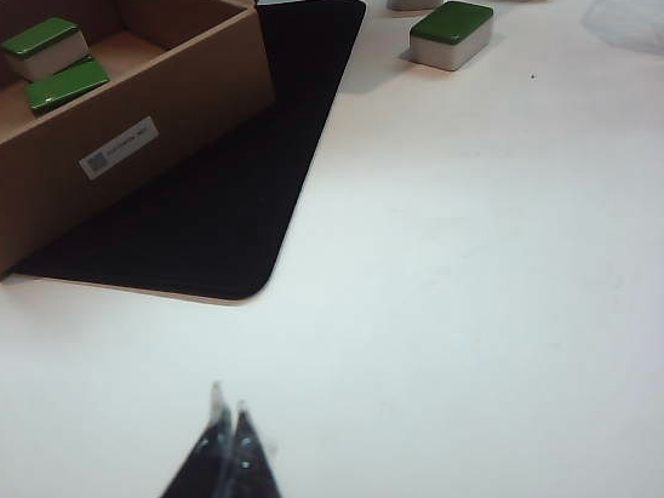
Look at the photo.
Question: Hey, is the hand aimed at the box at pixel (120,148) to within about 0.05 meters?
Answer: nope

Question: How far forward of the tool tip is the box, along the tool axis in metres? Just the number.
Answer: 0.187

